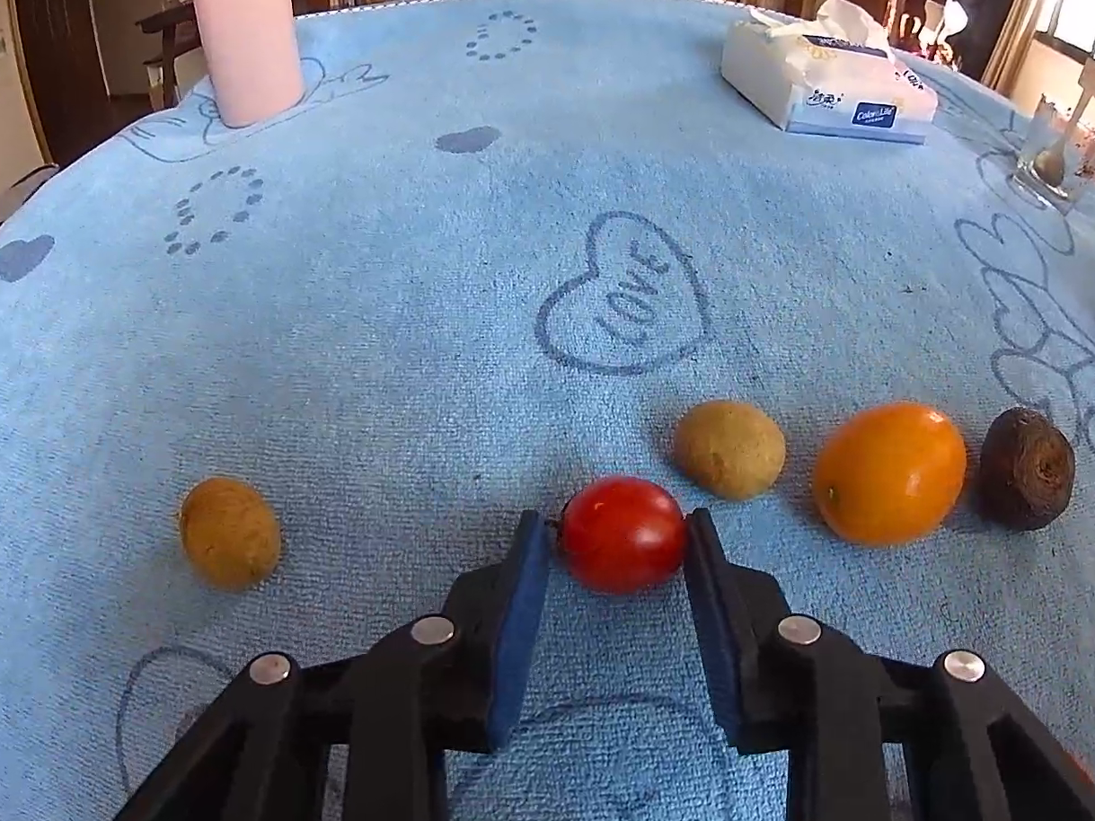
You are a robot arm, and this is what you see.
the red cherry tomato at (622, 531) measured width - 26 millimetres
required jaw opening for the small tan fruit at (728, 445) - 28 millimetres
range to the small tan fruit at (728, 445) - 129 millimetres
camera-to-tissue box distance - 264 millimetres
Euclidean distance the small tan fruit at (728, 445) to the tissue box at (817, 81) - 246 millimetres
